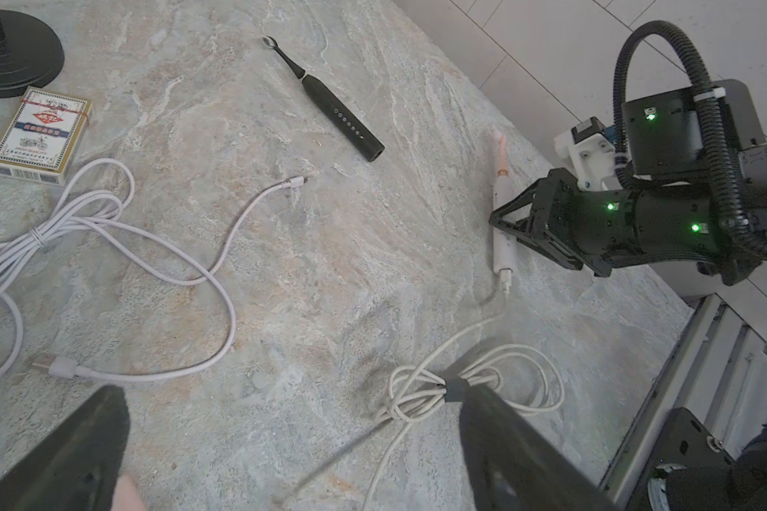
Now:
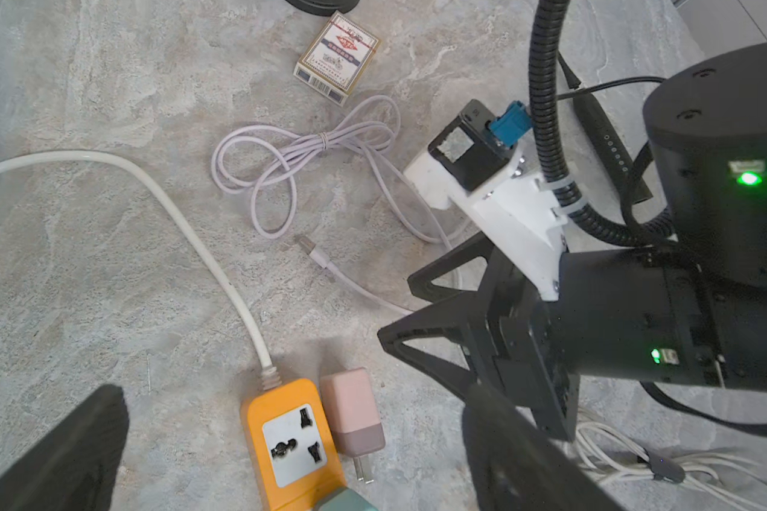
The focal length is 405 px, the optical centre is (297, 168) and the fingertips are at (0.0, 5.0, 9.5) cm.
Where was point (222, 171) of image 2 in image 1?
out of view
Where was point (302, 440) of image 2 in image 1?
out of view
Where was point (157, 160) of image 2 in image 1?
out of view
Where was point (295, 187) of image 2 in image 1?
[16, 303]
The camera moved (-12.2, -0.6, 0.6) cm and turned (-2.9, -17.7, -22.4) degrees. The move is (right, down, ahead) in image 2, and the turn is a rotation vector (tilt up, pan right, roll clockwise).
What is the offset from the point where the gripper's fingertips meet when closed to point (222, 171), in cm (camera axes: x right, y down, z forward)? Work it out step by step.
In image 1: out of view, so can't triangulate
Depth ≈ 33.0 cm
Right of the camera = (x - centre x) * depth / focal length = (222 - 297) * 33.0 / 405 = -6.1 cm
Down from the camera = (y - centre y) * depth / focal length = (171 - 168) * 33.0 / 405 = 0.2 cm
Offset = (right, down, depth) - fingertips = (-6.1, 0.2, 33.0) - (0.0, 5.0, 9.5) = (-6.1, -4.8, 23.5) cm
Would closing now pinch that exact spot? no
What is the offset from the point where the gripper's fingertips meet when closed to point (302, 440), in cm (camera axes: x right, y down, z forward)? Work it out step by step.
In image 1: out of view, so can't triangulate
Depth ≈ 24.7 cm
Right of the camera ≈ 0.3 cm
Down from the camera ≈ 15.5 cm
Offset = (right, down, depth) - fingertips = (0.3, 15.5, 24.7) - (0.0, 5.0, 9.5) = (0.3, 10.5, 15.2) cm
Would closing now pinch that exact spot? no
